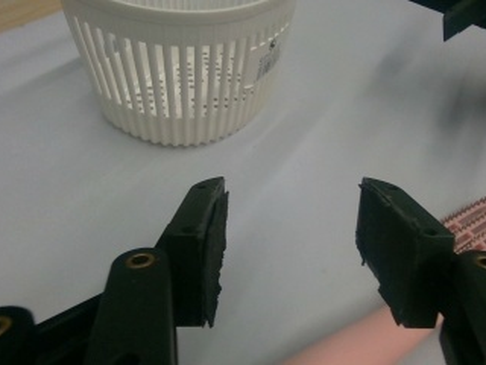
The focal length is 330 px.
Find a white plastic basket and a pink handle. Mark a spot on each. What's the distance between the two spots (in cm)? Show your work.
White plastic basket: pixel (179, 57), depth ≈ 17.4 cm
Pink handle: pixel (372, 342), depth ≈ 15.4 cm
Difference across the image ≈ 17.1 cm
Depth difference = 17.4 - 15.4 = 2.0 cm
Distance = sqrt(difference across the image^2 + depth difference^2) = sqrt(17.1^2 + 2.0^2) = 17.2 cm
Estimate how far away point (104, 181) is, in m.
0.213
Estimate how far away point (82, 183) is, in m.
0.210
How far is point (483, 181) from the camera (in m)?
0.271
